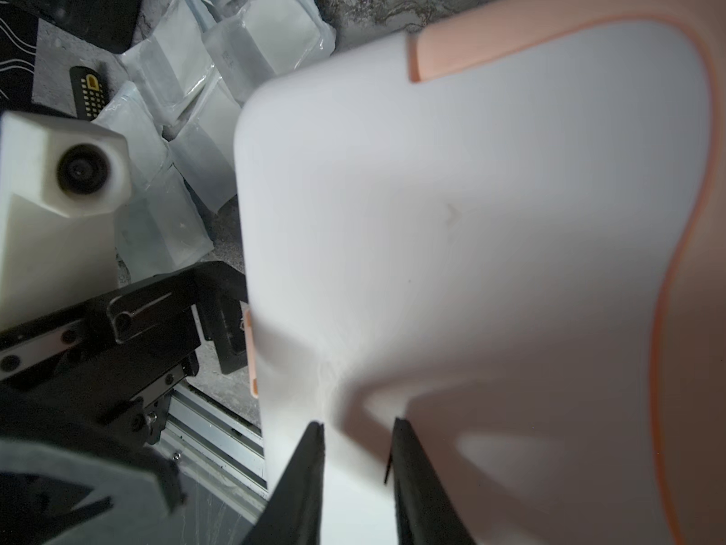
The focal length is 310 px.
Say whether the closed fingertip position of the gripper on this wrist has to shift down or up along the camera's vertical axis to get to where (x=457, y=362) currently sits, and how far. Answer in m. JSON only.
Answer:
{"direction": "up", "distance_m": 0.024}

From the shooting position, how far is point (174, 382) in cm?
17.3

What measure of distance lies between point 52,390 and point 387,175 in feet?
0.49

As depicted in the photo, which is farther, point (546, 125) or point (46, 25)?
point (46, 25)

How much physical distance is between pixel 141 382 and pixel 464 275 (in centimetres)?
16.5

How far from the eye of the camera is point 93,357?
13.4 cm

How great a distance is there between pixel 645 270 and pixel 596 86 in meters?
0.04

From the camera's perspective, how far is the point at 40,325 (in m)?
0.12

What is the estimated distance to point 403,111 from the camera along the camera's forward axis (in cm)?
8.1

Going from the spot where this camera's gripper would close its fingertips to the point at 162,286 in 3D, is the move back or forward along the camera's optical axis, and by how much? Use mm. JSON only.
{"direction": "forward", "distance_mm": 67}

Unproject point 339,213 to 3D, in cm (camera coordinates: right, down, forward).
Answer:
(-0.7, -1.7, 9.2)

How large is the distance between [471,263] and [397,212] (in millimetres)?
24

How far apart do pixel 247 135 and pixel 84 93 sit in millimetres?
381

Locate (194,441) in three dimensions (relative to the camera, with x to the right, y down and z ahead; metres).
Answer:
(-0.185, 0.173, 0.338)

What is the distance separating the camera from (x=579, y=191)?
0.07 meters

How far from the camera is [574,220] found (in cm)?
7.0

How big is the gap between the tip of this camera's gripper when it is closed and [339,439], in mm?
13

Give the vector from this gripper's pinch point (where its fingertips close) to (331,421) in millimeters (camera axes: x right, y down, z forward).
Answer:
(-11, -1, 10)

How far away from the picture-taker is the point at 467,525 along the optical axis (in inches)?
3.65

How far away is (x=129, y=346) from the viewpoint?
14.9cm

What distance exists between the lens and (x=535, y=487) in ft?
0.29

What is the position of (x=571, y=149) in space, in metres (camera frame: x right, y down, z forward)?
(0.047, -0.026, 0.068)

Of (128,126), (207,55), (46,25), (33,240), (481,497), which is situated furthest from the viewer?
(46,25)

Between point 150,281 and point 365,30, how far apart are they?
23.6 cm

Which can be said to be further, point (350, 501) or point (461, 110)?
point (350, 501)

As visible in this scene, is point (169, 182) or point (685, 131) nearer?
point (685, 131)

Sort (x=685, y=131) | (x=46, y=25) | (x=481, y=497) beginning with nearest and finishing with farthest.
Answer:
1. (x=685, y=131)
2. (x=481, y=497)
3. (x=46, y=25)
